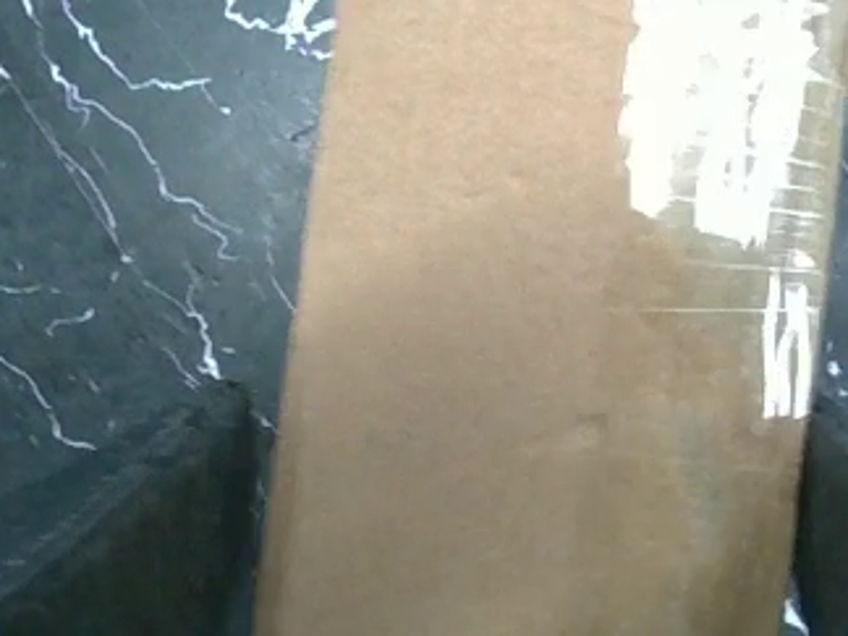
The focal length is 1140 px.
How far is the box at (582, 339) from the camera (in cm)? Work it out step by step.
Physical span ≈ 5.9 cm
Opposite edges: (296, 309), (811, 363)
Span in pixels = sqrt((811 - 296)^2 + (363 - 309)^2) = 518 px
Depth = focal length * physical span / span in pixels = 1140 * 5.9 / 518 = 13.0 cm
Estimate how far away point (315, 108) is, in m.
0.309
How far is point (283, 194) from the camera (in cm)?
30.8
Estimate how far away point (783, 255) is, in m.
0.129
